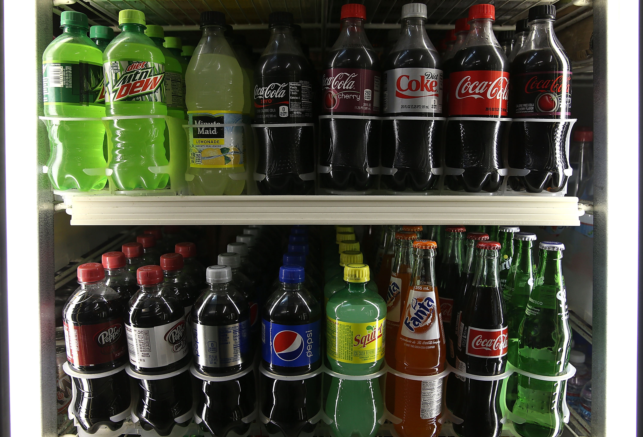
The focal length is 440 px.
The segment joining the green mountain dew bottle @ 74,102 and the refrigerated cooler shelf @ 322,210 has a length of 32.2 centimetres.
Measured from the camera, the closer of the green glass bottle @ 517,301 and the green mountain dew bottle @ 74,102 is the green mountain dew bottle.
As the crow flies, the coca-cola bottle @ 539,108 to the spot at pixel 572,264 is 36.8 centimetres.
Of the spot at pixel 572,264 and the coca-cola bottle @ 539,108, the one nearer the lens is the coca-cola bottle @ 539,108.
The z-distance from the camera to the refrigerated cooler shelf @ 322,210 is 51.8 centimetres.
The camera sees the spot at pixel 431,73 at a depth of 52.1 centimetres.
The distance of the green glass bottle @ 517,301 from the spot at pixel 632,192 is about 21.5 centimetres.
Along the camera's viewing axis, the spot at pixel 632,192 is 50.0 centimetres out.
